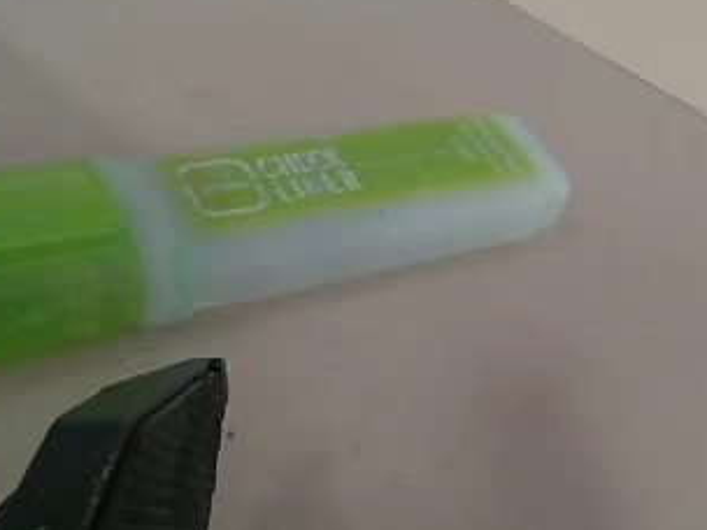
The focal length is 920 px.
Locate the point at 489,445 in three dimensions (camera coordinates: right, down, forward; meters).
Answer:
(0.019, 0.025, 0.127)

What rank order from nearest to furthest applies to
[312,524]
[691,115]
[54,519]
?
1. [54,519]
2. [312,524]
3. [691,115]

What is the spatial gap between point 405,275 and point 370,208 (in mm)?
21

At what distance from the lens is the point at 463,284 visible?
155 mm

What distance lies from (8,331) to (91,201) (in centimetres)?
2.0

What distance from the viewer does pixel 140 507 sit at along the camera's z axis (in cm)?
7.2

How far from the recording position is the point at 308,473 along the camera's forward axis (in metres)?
0.12

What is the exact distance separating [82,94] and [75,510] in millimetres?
112

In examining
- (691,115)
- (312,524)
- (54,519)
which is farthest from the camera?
(691,115)

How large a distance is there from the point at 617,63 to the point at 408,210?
10.2cm

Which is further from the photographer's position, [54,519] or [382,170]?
[382,170]

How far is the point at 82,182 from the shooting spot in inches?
4.85

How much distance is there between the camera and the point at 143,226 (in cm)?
12.2

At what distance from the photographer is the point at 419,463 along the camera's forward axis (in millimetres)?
123

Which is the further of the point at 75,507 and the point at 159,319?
the point at 159,319

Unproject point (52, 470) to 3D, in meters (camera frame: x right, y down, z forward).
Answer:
(-0.023, 0.016, 0.071)

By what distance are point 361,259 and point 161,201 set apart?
32 mm

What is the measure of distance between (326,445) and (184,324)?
1.15 inches

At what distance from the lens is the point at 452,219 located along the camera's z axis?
0.475 ft

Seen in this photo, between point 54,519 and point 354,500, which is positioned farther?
point 354,500

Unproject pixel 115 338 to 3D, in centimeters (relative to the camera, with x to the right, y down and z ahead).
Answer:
(-3.3, 1.0, 13.0)

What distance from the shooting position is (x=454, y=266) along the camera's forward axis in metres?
0.16

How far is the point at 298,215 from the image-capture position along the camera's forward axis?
13.2 cm
